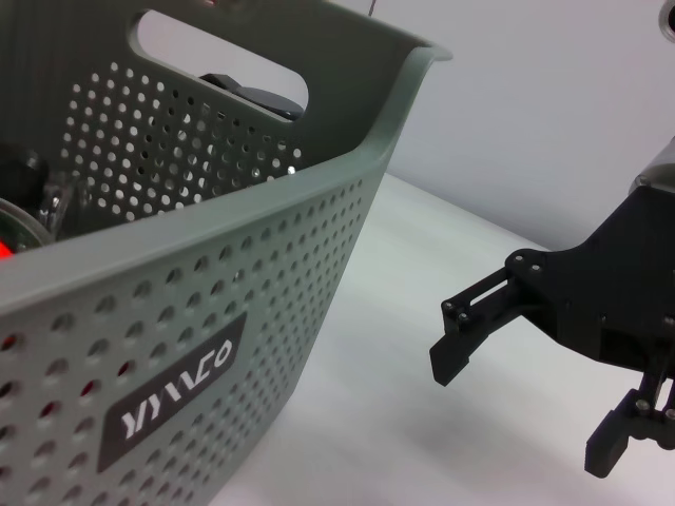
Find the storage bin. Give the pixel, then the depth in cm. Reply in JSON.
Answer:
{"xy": [212, 306], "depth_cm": 16.7}

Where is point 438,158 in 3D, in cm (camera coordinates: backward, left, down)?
(-82.1, -13.8, -12.6)

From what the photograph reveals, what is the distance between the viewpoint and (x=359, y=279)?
0.518 m

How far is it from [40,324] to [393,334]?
0.360 m

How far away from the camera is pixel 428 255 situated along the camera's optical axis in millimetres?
618

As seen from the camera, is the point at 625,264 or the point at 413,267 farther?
the point at 413,267

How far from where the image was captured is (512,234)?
77.0cm

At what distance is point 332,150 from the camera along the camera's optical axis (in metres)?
0.334

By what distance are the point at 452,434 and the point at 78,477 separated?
0.263 metres

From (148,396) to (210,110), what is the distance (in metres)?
0.237

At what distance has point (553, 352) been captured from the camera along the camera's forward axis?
1.681ft

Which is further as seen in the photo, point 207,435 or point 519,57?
point 519,57

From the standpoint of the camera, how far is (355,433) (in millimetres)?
342

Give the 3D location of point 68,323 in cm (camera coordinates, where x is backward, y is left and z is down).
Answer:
(-11.6, 4.7, 1.2)

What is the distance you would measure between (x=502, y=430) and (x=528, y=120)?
0.477 m

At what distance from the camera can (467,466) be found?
1.144 feet

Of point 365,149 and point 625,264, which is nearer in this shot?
point 365,149

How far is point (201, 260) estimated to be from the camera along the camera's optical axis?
0.149m
